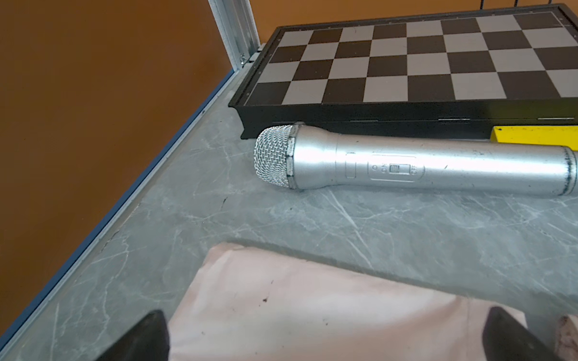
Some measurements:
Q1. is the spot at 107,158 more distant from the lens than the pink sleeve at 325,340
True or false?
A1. True

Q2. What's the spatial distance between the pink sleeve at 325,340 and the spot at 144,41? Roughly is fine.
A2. 35 centimetres

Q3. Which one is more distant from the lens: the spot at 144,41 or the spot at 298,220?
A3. The spot at 144,41

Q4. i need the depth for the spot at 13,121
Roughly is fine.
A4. 28 centimetres

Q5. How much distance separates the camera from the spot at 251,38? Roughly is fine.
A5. 50 centimetres

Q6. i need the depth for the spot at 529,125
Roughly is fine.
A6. 22 centimetres

